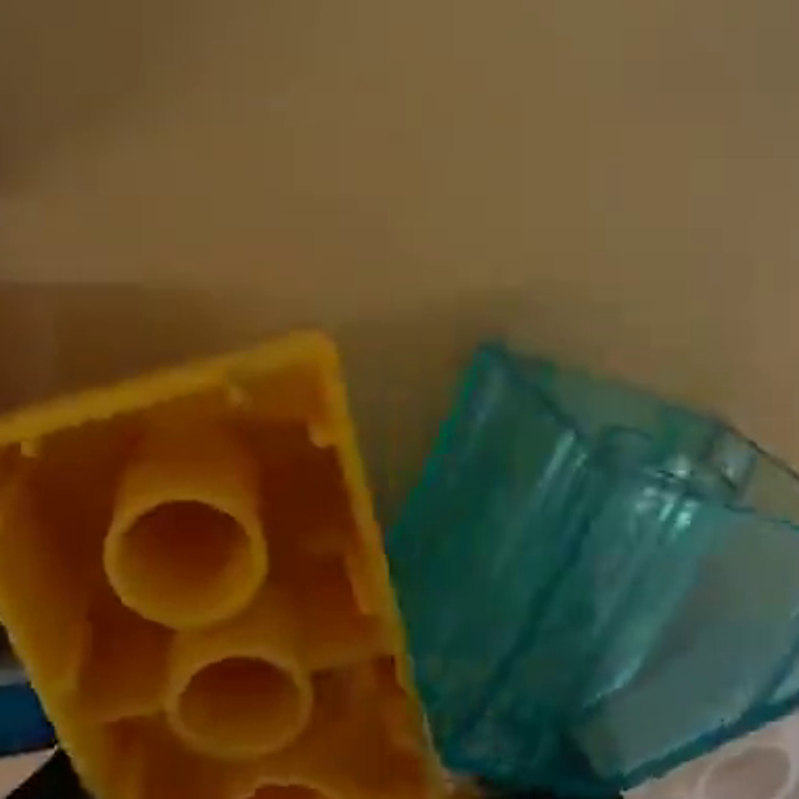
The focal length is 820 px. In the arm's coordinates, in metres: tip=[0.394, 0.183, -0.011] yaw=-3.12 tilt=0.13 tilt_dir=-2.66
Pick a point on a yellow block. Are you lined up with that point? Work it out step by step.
Yellow block: pixel (354, 739)
Spot straight below the gripper: (310, 758)
Offset right in the picture ≈ 0.003 m
Offset up in the picture ≈ 0.014 m
Picture right, in the arm's axes = (cos(yaw), sin(yaw)) = (cos(-3.12), sin(-3.12)) = (-1.000, -0.022)
Picture up, in the arm's axes = (-sin(yaw), cos(yaw)) = (0.022, -1.000)
Move = offset right × picture right + offset up × picture up = 0.003 × (-1.000, -0.022) + 0.014 × (0.022, -1.000) = (-0.003, -0.014) m
Goal = tip + move = (0.394, 0.183) + (-0.003, -0.014) = (0.391, 0.169) m
Distance to move = √((-0.003)² + (-0.014)²) = 0.014 m
Lined up (within 0.02 m)? 0.014 < 0.02, so yes
